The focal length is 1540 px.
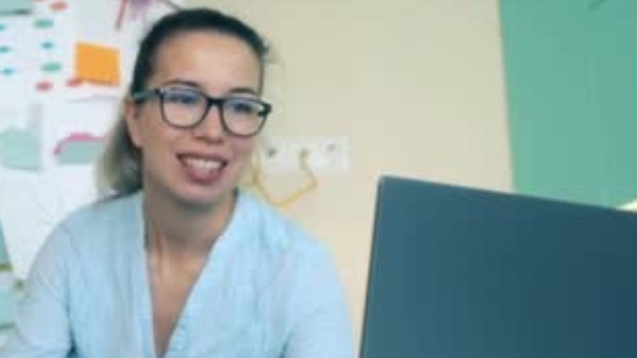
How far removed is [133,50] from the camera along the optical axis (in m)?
3.20

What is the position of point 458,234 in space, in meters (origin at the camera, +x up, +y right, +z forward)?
(-0.04, 0.11, 1.21)

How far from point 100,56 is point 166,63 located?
116 centimetres

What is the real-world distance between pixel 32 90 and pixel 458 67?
1.20 meters

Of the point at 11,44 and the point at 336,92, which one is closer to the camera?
the point at 11,44

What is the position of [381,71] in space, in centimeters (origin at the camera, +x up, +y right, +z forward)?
(26, 15, 377)

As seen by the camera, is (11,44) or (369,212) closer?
(11,44)

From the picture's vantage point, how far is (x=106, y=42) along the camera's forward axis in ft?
10.5

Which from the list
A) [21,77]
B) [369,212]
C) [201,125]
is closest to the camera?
[201,125]

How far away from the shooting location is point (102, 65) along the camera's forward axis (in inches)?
125

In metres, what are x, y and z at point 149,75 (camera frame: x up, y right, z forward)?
(0.14, -0.23, 2.08)

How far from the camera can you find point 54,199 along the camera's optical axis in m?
3.05

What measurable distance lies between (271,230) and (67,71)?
1252mm

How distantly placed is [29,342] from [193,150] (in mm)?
317

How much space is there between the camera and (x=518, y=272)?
48.7 inches

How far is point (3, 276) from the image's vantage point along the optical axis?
2973mm

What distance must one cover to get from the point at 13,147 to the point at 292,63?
87cm

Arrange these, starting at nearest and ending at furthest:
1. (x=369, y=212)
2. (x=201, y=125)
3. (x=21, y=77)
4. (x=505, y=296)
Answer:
(x=505, y=296), (x=201, y=125), (x=21, y=77), (x=369, y=212)

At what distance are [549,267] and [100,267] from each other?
2.97ft

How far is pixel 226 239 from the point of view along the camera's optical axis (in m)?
2.01

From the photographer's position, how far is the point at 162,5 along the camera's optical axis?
327 centimetres

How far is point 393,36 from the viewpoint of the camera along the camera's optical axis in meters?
3.82
